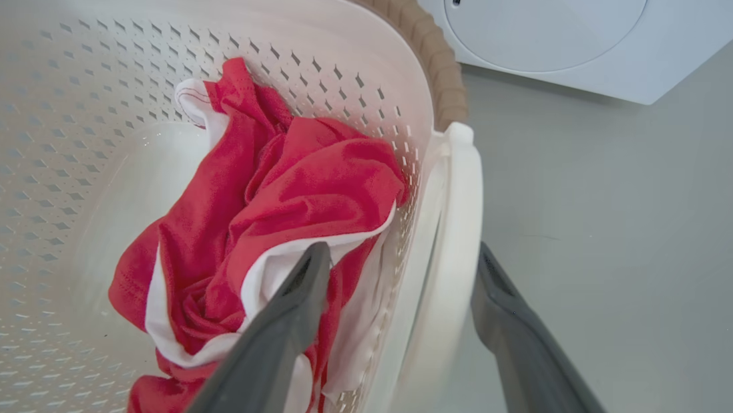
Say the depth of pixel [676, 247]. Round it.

About 0.19 meters from the camera.

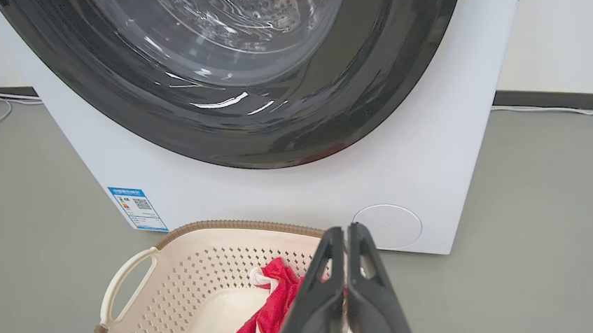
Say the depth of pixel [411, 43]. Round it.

About 0.34 meters from the camera.

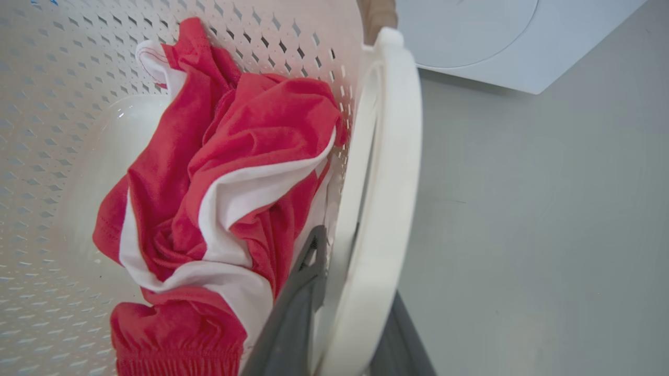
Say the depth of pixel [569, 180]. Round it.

About 0.18 meters from the camera.

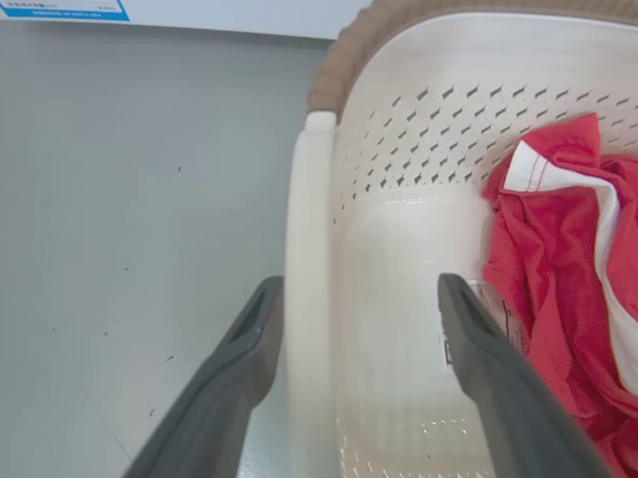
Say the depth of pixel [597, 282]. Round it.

About 0.19 meters from the camera.

